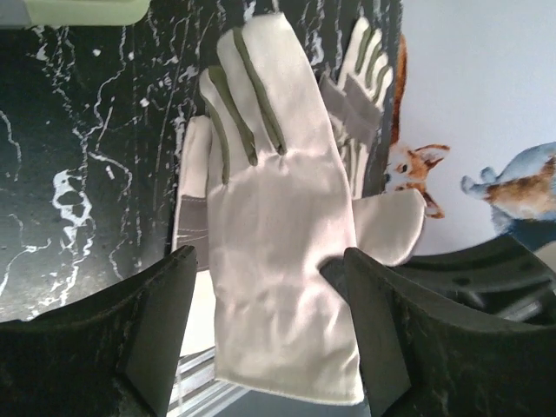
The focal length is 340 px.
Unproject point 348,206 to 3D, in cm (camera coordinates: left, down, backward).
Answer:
(-4.8, -0.3, -21.1)

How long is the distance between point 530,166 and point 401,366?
0.646 metres

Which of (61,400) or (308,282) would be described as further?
(308,282)

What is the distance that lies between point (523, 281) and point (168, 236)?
0.894ft

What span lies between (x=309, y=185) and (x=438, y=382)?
6.23 inches

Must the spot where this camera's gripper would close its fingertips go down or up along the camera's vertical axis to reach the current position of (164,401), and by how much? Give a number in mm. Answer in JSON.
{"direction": "down", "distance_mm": 42}

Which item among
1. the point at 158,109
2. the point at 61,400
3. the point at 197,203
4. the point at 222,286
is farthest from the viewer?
the point at 197,203

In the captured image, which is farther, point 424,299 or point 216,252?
point 216,252

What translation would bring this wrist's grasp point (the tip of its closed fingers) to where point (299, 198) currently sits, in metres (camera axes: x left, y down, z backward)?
(-0.019, -0.027, -0.069)

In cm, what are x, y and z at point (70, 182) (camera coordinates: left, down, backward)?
(14.9, -2.2, -25.1)

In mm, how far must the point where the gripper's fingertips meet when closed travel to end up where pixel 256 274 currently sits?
87

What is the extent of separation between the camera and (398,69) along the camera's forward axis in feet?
2.292

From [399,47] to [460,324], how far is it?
677 mm

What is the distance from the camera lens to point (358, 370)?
210 millimetres

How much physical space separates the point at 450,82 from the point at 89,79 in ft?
2.066

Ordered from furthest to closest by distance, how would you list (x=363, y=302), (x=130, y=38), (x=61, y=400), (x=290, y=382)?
(x=130, y=38)
(x=290, y=382)
(x=363, y=302)
(x=61, y=400)

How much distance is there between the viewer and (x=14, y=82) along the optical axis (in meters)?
0.217

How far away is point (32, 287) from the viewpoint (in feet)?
0.799

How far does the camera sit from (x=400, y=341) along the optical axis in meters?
0.084

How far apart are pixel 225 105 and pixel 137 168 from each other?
0.106 metres

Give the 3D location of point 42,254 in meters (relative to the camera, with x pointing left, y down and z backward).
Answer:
(0.167, 0.032, -0.245)

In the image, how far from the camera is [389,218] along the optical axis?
0.659 ft

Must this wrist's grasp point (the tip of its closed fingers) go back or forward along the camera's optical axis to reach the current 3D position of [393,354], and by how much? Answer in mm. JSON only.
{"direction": "back", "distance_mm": 60}

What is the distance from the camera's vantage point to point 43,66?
0.744 ft

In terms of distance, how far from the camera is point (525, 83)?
564mm

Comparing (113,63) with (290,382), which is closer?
(290,382)

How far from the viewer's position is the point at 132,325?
0.083 meters
